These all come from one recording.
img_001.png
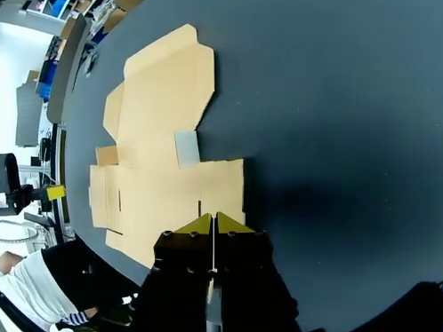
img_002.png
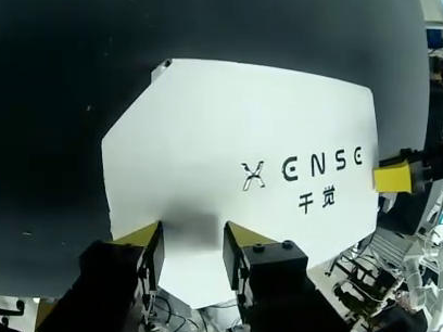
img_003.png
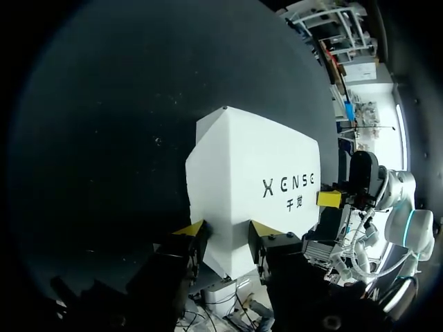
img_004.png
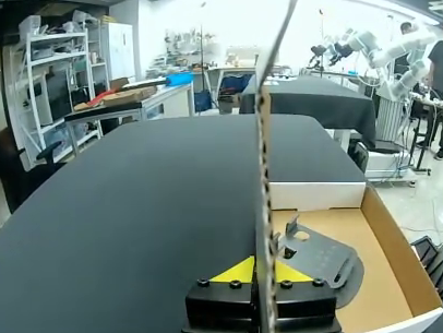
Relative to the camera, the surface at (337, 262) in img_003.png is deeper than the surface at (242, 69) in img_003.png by 92.4 cm.
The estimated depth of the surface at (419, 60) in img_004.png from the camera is 103.3 cm.
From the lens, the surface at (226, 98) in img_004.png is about 399.6 cm away.
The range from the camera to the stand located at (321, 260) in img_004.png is 19.7 cm.
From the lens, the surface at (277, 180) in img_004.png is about 36.2 cm away.
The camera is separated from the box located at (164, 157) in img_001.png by 25.3 cm.
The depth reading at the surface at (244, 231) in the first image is 8.8 cm.
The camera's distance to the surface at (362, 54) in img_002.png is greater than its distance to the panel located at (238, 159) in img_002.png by 9.9 cm.
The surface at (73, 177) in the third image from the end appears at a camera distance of 13.4 cm.
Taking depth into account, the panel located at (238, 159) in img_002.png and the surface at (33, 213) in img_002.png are 15.2 cm apart.
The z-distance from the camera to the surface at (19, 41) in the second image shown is 8.8 cm.
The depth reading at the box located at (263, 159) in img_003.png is 12.3 cm.
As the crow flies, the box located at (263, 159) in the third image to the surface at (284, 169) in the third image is 3.6 cm.
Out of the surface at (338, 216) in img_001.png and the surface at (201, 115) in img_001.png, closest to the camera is the surface at (338, 216) in img_001.png.
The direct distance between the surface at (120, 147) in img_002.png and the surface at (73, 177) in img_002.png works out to 6.1 cm.
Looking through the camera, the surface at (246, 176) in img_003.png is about 11.2 cm away.
